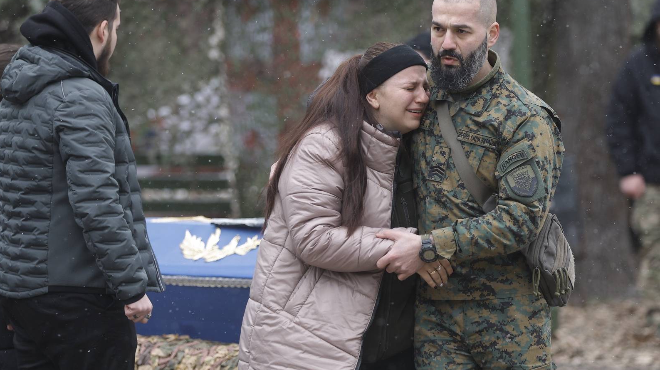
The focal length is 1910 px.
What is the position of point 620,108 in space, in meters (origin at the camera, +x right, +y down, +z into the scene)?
(2.29, -0.60, 15.03)

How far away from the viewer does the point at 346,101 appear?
283 inches

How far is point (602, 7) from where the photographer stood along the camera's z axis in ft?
63.0

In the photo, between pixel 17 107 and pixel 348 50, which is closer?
pixel 17 107

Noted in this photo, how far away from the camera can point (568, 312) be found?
1849 centimetres

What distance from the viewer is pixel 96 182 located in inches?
275

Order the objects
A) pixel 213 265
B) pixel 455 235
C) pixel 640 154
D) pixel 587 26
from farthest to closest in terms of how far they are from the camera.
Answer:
pixel 587 26, pixel 640 154, pixel 213 265, pixel 455 235

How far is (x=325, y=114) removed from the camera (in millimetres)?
7212

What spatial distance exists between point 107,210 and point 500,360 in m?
1.54

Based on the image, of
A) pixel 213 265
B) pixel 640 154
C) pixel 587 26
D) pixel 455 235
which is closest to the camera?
pixel 455 235

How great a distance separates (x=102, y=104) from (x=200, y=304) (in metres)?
2.75

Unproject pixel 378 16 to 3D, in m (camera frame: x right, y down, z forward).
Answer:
(0.49, -1.71, 19.29)

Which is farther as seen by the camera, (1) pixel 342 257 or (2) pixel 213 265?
(2) pixel 213 265

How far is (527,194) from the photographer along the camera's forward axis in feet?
21.5

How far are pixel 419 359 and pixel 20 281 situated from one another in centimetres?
154

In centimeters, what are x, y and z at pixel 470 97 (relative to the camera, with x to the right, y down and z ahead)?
(52, -32, 702)

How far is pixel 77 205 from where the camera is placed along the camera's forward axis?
22.9 ft

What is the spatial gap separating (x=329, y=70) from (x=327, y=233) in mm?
13073

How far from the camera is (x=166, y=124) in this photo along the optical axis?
70.6ft

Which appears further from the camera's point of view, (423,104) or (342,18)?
(342,18)

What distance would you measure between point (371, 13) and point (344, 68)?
39.5 ft

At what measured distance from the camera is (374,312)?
7.03 meters

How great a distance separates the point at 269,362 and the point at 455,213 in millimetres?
869
